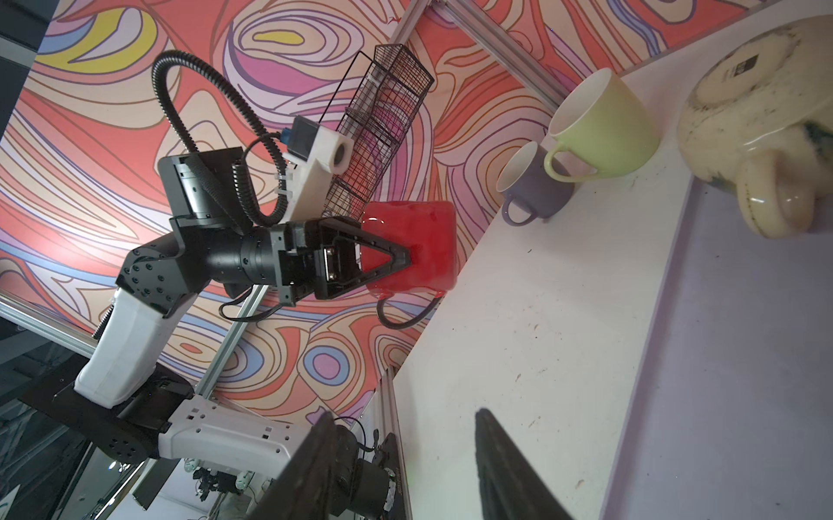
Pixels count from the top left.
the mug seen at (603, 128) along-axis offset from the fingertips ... 0.295 meters
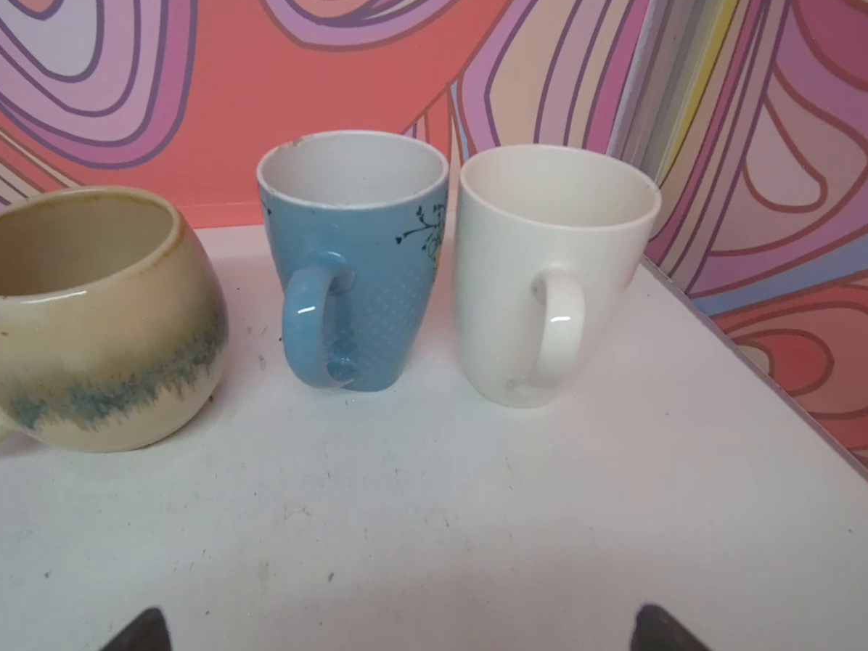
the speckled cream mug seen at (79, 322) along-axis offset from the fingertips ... 0.095 meters
